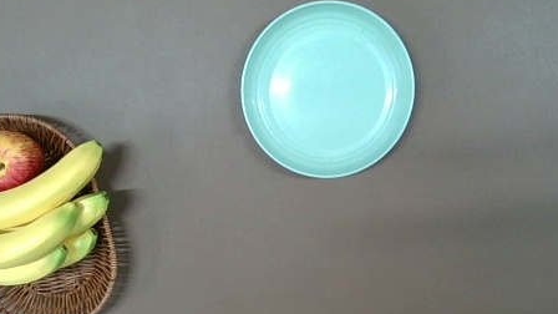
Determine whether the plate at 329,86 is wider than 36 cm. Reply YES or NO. NO
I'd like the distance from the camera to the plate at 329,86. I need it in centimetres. The distance from the camera to the plate at 329,86 is 57.1 cm.
